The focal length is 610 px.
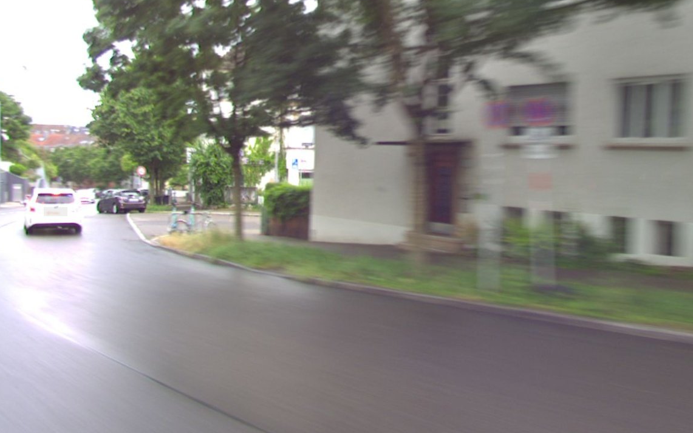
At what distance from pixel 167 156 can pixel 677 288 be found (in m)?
37.2

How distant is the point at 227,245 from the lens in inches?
619

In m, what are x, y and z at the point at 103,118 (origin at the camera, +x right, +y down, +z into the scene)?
(-17.07, -6.75, 43.56)

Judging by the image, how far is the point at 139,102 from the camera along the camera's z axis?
4033 cm

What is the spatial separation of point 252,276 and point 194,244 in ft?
12.0

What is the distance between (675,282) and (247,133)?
1092 cm

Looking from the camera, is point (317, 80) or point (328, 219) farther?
point (328, 219)

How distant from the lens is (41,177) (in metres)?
75.3

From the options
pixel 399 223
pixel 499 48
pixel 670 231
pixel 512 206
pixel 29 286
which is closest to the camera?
pixel 499 48

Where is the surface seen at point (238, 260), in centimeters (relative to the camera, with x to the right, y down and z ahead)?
(-239, 95, 1386)

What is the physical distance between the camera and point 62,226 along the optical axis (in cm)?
2077

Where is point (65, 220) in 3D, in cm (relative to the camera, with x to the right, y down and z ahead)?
(-935, 10, 2093)

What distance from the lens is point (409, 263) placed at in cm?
1197

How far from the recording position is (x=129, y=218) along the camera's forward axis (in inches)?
1321

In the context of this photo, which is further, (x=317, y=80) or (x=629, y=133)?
(x=629, y=133)

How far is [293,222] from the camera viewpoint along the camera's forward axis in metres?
20.3

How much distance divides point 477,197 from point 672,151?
15.0 ft

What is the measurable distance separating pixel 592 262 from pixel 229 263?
753cm

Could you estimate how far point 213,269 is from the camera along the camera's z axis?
13895 millimetres

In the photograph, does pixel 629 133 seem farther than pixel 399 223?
No

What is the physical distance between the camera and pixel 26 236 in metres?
20.9

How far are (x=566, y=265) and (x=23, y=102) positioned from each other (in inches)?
2921

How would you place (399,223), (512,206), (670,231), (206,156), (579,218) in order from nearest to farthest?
(670,231) → (579,218) → (512,206) → (399,223) → (206,156)
